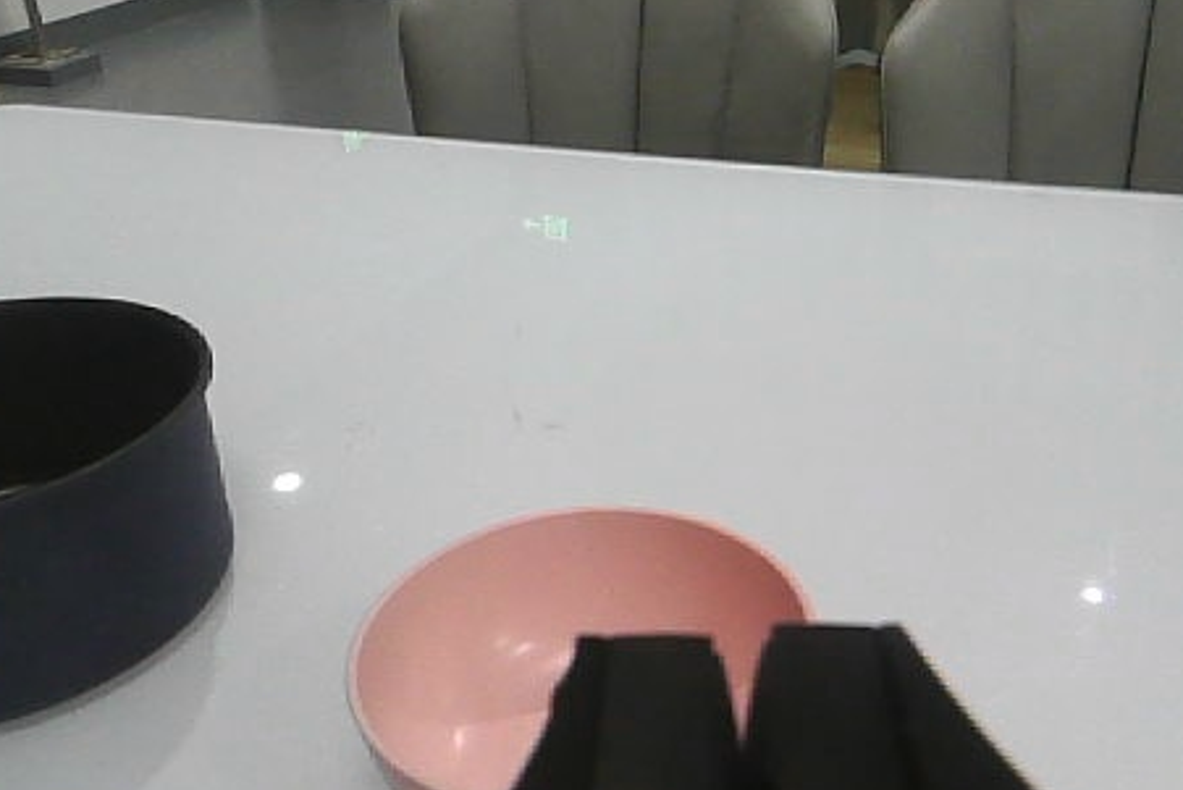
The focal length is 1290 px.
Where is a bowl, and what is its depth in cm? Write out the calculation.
Pixel: (510, 628)
Edges: (366, 738), (770, 557)
Apparent span = √((770 − 366)² + (738 − 557)²) = 443 px
True span ≈ 13.0 cm
Distance = focal length × true span / apparent span = 1290 × 13.0 / 443 = 37.9 cm
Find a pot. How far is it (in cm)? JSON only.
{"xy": [24, 497], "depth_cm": 39.7}
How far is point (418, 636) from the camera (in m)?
0.392
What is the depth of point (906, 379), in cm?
62.8
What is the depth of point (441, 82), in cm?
133.5
